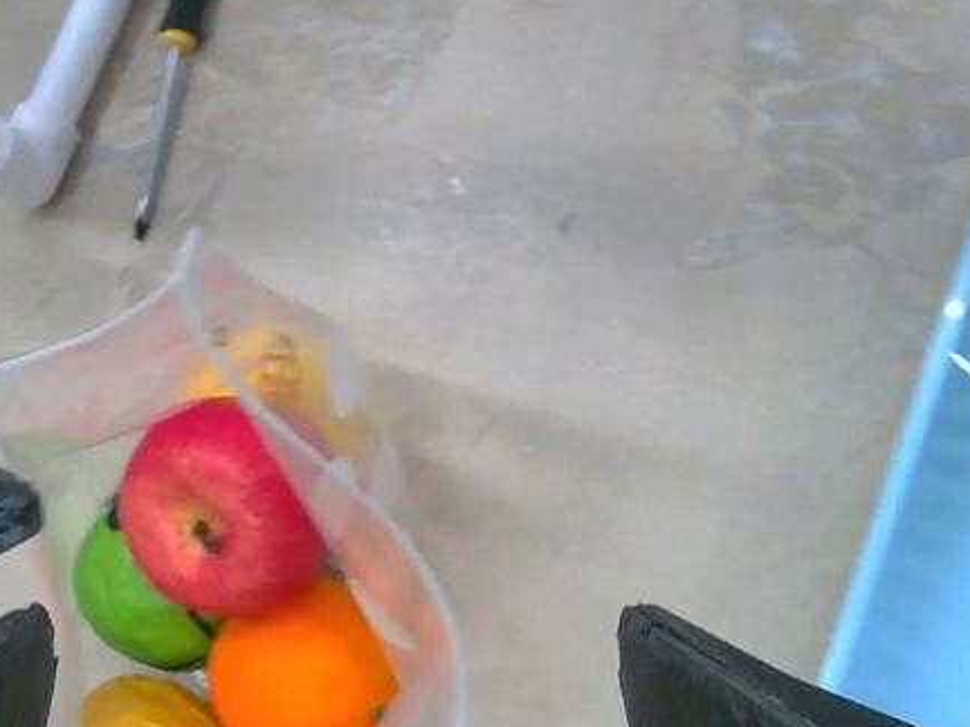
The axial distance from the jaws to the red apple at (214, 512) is 12 cm.
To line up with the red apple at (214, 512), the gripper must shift left.
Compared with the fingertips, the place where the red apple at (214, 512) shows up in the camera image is higher.
